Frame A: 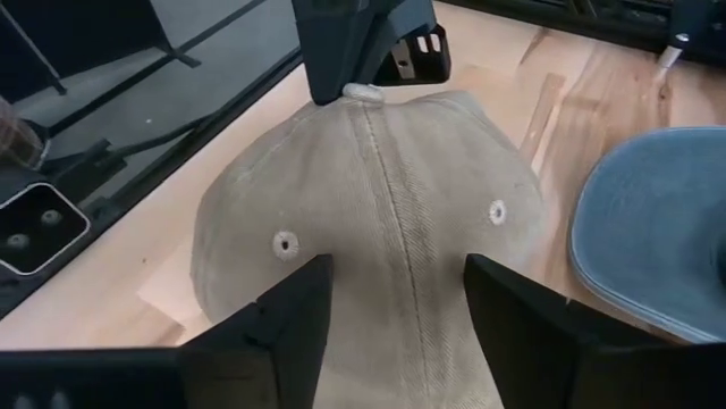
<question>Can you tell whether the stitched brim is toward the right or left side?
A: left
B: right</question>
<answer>B</answer>
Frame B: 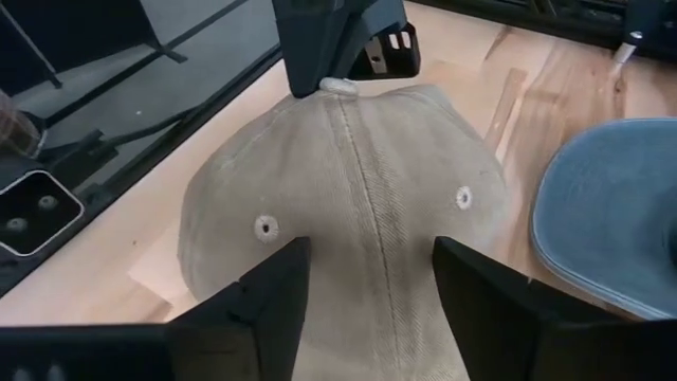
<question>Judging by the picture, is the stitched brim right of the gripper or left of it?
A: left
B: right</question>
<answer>B</answer>
